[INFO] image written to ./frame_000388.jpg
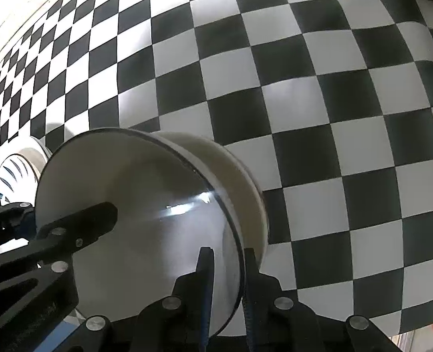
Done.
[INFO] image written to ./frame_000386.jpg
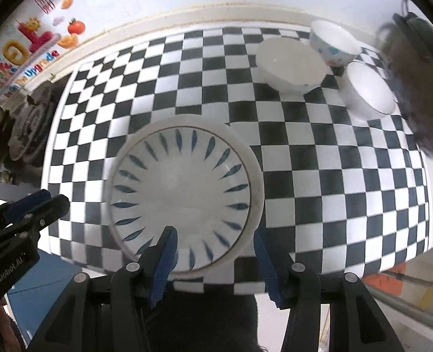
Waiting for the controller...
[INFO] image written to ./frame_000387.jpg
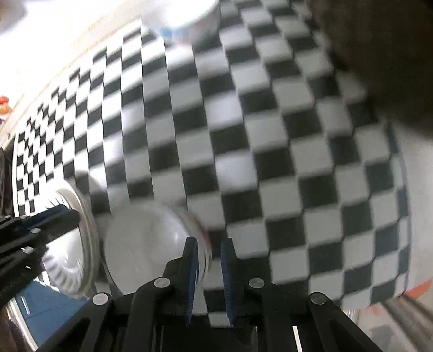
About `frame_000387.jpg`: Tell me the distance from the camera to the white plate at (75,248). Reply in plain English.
9.3 in from the camera.
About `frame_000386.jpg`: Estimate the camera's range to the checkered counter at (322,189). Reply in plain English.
8.9 in.
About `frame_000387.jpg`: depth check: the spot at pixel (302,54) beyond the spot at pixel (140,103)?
Nope
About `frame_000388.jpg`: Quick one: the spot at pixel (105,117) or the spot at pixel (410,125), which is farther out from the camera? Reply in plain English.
Farther: the spot at pixel (105,117)
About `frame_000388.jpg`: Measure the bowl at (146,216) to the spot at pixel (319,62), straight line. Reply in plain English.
It comes to 6.3 in.
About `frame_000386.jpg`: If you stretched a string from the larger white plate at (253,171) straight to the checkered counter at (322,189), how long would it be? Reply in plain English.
About 4.3 in apart.
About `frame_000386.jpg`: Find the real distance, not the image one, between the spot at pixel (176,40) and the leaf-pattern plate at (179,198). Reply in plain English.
Just about 13.3 in.
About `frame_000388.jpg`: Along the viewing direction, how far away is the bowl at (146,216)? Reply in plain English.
I'd say 5.5 in.
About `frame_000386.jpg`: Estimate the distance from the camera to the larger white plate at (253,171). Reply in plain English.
Roughly 8.0 in.
